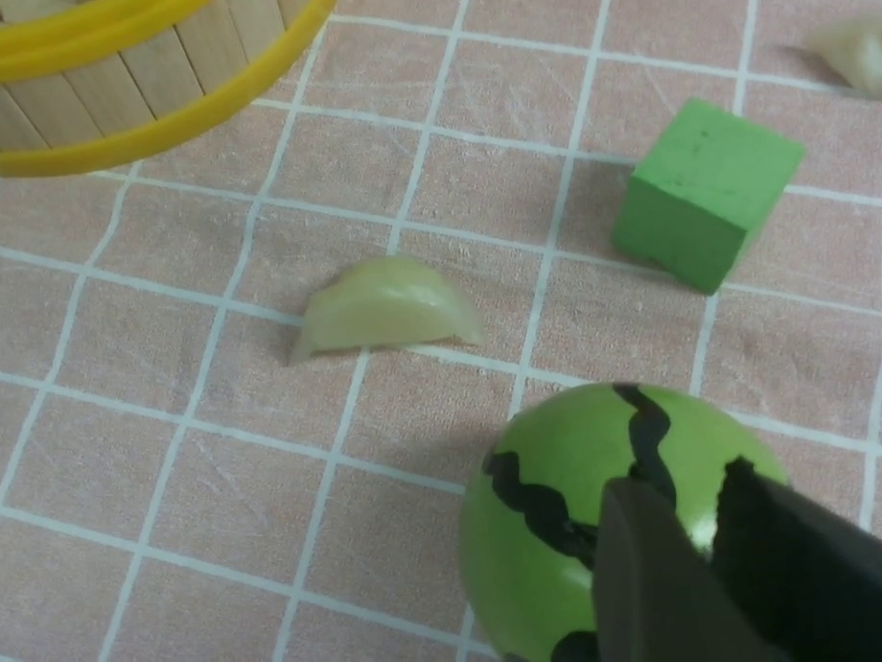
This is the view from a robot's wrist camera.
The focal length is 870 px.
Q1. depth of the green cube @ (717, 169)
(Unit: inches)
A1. 9.4 in

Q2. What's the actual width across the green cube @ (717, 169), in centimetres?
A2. 3.6 cm

